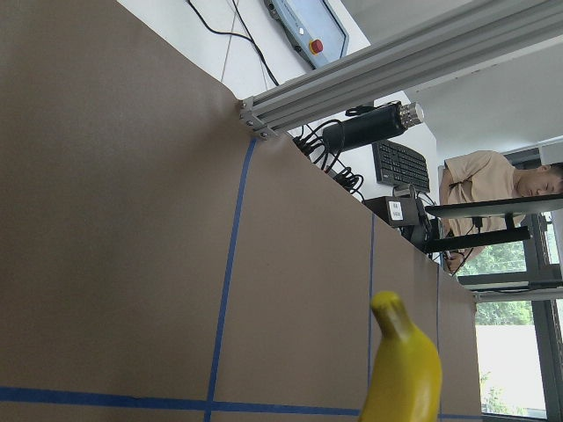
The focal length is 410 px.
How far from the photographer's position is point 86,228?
0.382 metres

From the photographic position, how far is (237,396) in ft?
1.629

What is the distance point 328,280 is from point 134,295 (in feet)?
1.224

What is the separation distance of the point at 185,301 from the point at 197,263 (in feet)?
0.155

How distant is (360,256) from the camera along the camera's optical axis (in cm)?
81.2

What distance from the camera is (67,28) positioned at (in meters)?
0.398

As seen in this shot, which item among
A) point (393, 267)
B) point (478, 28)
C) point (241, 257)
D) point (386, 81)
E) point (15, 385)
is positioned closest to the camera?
point (15, 385)

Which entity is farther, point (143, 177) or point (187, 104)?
point (187, 104)

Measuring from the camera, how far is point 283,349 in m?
0.580

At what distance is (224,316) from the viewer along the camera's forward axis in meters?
0.501

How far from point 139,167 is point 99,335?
17.4cm

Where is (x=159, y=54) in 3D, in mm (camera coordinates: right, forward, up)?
(-145, 486, 188)

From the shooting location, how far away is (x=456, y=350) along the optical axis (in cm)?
120.0

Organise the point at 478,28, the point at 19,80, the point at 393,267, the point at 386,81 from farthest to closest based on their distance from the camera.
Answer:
the point at 393,267 → the point at 386,81 → the point at 478,28 → the point at 19,80

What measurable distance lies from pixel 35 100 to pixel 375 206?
0.854 metres

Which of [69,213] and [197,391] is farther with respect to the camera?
[197,391]

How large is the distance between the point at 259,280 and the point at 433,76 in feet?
1.102

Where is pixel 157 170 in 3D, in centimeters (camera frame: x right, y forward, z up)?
(-13.9, 45.6, 4.8)

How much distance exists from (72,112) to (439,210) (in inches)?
36.47

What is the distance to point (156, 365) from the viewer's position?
1.366 ft

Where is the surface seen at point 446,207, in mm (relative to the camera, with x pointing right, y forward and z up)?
(429, 1063, 15)

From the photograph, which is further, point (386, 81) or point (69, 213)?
point (386, 81)

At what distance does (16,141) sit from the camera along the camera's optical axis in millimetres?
346
